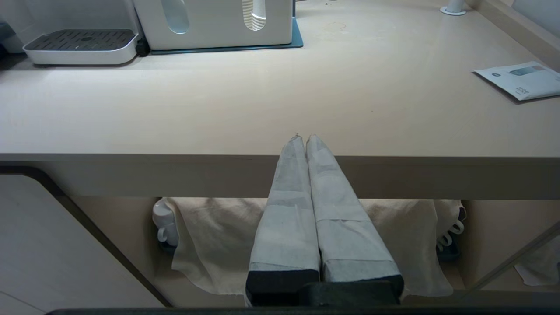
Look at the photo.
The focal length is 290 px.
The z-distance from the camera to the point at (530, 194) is 40.5 cm.
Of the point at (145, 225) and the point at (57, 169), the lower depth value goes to the point at (57, 169).
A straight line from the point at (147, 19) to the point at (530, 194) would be 67.4 cm long.
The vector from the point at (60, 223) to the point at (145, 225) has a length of 20.8 cm.
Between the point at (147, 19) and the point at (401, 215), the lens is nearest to the point at (147, 19).
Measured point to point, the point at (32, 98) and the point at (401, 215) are 73.2 cm apart.
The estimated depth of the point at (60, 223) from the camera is 47.2 cm.
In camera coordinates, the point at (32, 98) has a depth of 44.7 cm.
